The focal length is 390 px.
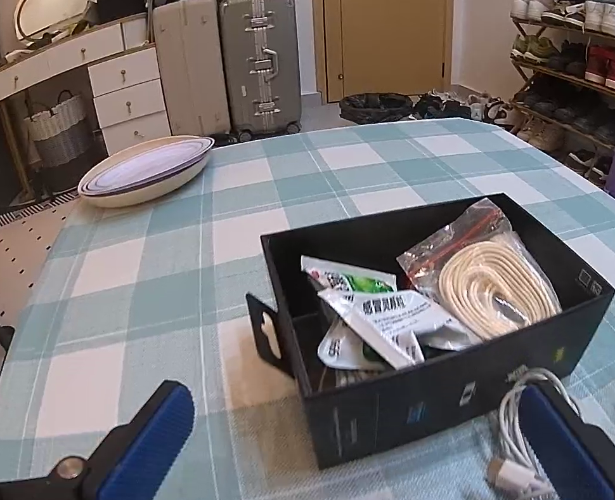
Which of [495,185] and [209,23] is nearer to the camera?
[495,185]

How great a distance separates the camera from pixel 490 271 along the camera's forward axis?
0.215 meters

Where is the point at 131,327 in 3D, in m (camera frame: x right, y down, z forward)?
(-0.141, 0.059, 0.283)

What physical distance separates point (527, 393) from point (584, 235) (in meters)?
0.325

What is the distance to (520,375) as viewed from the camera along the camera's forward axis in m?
0.178

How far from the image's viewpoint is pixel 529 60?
136.5 cm

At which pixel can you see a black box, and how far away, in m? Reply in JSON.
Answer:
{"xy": [588, 306], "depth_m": 0.160}

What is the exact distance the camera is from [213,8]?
57.87 inches

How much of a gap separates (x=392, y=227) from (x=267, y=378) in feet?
0.413

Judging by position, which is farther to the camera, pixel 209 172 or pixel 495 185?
pixel 209 172

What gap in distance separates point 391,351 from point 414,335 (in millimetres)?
17

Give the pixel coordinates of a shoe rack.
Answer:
(582, 33)

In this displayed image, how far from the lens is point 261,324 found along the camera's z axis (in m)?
0.198

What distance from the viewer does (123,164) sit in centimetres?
53.1

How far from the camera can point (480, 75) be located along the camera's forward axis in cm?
210.3

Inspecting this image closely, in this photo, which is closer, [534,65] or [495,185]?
[495,185]

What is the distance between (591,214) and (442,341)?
12.40 inches

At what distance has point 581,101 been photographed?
1.271 m

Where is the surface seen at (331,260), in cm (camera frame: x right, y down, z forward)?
(1.5, 0.7, 25.1)
